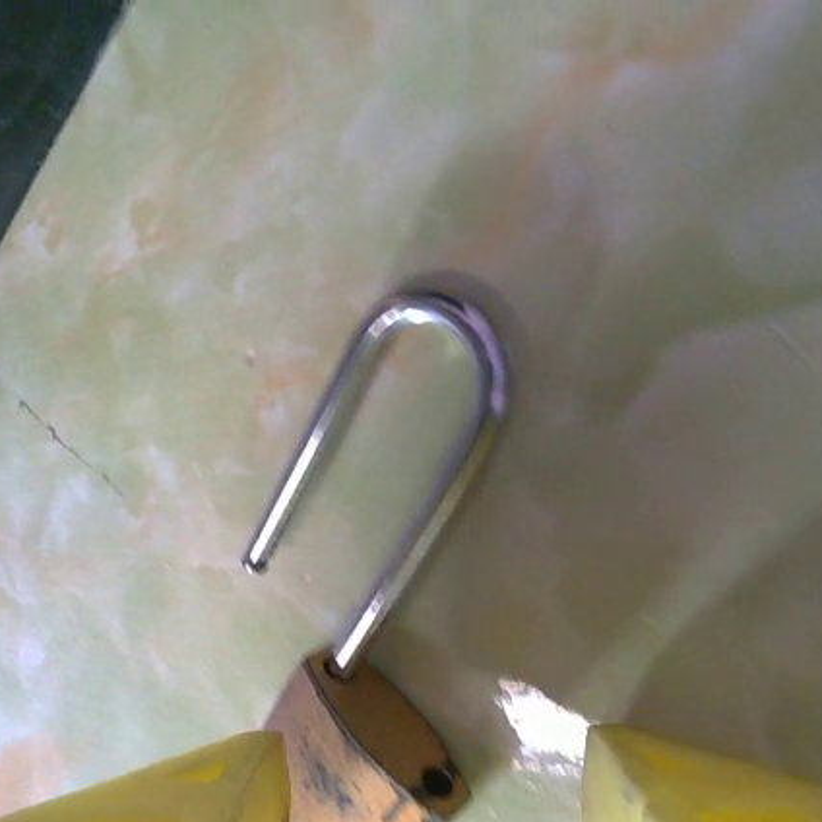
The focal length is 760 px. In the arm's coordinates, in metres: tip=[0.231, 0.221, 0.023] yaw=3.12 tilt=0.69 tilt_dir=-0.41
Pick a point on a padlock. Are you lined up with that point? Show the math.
Padlock: at (375, 776)
Spot straight below the gripper: (489, 721)
Offset right in the picture ≈ -0.011 m
Offset up in the picture ≈ -0.006 m
Picture right, in the arm's axes = (cos(yaw), sin(yaw)) = (cos(3.12), sin(3.12)) = (-1.000, 0.022)
Picture up, in the arm's axes = (-sin(yaw), cos(yaw)) = (-0.022, -1.000)
Move = offset right × picture right + offset up × picture up = -0.011 × (-1.000, 0.022) + (-0.006) × (-0.022, -1.000) = (0.011, 0.006) m
Goal = tip + move = (0.231, 0.221) + (0.011, 0.006) = (0.242, 0.227) m
Length of the move = √(0.011² + 0.006²) = 0.013 m
Lined up (within 0.02 m)? 0.013 < 0.02, so yes
